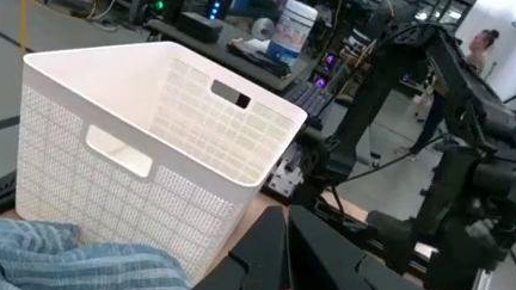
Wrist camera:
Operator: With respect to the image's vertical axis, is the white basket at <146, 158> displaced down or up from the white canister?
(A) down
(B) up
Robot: (A)
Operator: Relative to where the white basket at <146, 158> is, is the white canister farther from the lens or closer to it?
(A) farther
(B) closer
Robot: (A)
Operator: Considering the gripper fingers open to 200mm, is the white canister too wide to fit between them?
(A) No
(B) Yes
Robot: (A)
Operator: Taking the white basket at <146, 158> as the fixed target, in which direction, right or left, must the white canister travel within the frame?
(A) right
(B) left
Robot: (B)
